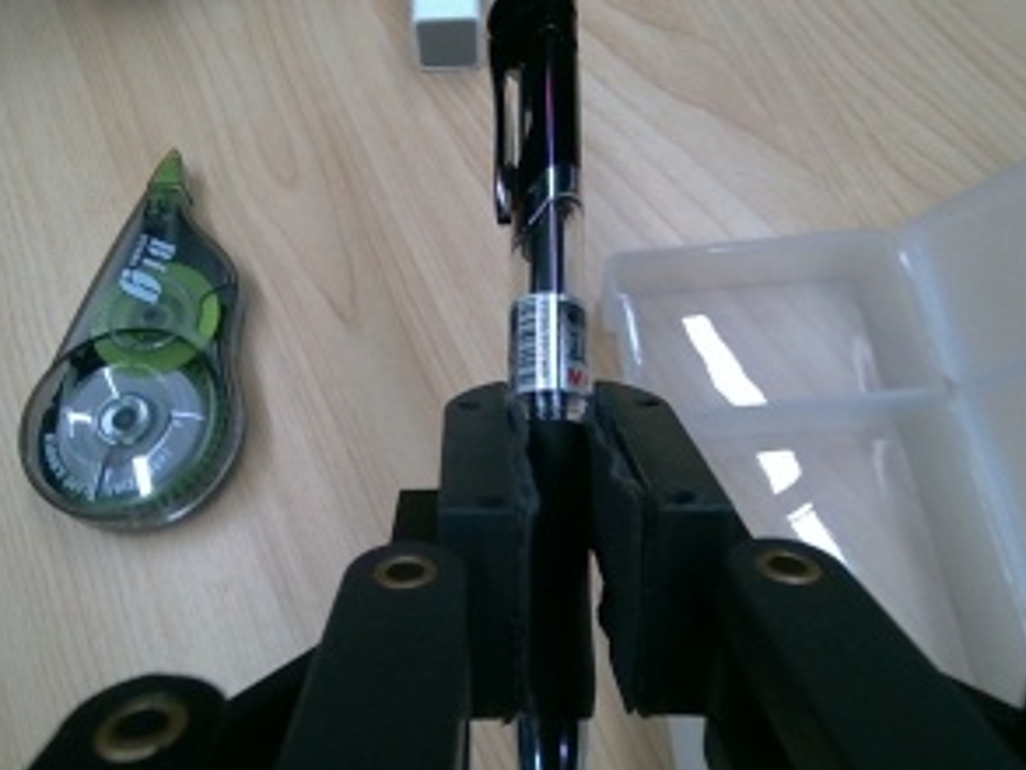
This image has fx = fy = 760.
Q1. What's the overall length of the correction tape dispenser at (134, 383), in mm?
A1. approximately 71 millimeters

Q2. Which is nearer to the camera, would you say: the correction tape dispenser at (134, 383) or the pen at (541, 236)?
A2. the pen

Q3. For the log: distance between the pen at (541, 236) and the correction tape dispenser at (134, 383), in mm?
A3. approximately 113 millimeters

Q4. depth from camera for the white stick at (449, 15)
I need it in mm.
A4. approximately 210 millimeters

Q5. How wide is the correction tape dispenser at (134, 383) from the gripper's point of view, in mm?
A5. approximately 46 millimeters

